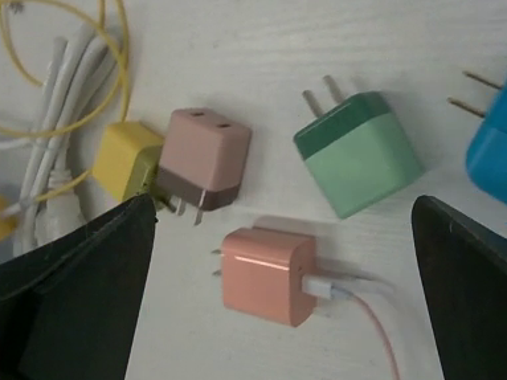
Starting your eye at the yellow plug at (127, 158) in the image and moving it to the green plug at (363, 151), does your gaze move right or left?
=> right
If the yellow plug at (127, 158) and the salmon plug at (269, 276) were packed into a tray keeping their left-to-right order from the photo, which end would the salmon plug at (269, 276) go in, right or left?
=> right
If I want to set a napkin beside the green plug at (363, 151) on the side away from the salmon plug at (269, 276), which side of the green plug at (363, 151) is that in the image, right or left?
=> right
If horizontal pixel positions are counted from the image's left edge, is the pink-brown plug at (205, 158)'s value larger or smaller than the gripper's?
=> smaller
